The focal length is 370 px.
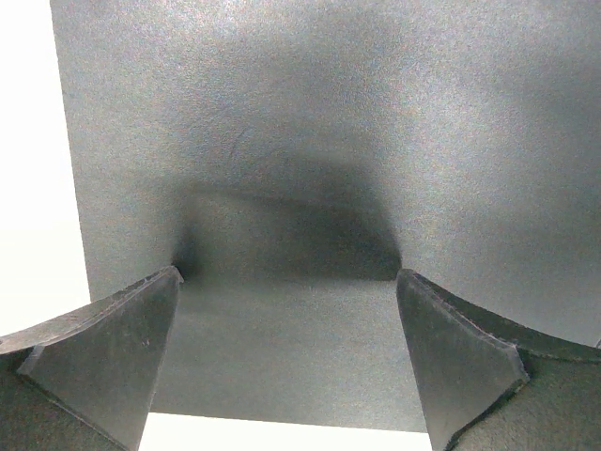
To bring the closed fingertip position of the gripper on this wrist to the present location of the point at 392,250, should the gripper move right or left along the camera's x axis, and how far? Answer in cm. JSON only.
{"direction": "right", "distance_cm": 4.3}

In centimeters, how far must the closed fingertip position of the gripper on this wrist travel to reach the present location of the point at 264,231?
2.0

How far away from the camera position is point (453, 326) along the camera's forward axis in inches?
3.73

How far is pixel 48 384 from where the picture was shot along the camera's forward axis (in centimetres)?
7.3

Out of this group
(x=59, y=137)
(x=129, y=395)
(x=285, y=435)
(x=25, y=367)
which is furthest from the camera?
(x=285, y=435)

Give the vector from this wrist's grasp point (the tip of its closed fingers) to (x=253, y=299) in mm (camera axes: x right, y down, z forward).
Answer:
(-15, 11, 11)

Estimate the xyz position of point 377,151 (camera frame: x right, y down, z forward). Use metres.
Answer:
(0.026, -0.028, 0.133)

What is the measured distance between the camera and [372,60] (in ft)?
0.393

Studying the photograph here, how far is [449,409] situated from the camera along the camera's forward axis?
0.318ft

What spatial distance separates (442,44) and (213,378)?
172mm

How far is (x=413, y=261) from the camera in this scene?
15.3cm

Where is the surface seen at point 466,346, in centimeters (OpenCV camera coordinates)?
(3.9, 2.8, 8.7)

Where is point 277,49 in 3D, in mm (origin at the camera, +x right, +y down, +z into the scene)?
(-8, -58, 118)

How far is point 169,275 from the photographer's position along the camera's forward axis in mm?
140

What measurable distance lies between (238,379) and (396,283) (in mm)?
91

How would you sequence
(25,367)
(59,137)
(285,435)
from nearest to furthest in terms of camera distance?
(25,367) → (59,137) → (285,435)

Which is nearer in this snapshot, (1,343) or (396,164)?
(1,343)

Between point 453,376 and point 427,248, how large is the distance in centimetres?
6.5

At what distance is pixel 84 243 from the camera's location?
146 millimetres

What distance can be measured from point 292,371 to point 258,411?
33 mm

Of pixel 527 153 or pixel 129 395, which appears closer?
pixel 129 395

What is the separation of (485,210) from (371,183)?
0.156 ft

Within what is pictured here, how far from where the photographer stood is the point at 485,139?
0.131 metres

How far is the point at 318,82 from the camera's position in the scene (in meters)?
0.122

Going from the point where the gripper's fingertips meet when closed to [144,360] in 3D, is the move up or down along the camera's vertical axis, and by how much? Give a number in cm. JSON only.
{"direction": "down", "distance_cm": 2.3}

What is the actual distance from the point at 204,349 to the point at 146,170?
8.7 cm
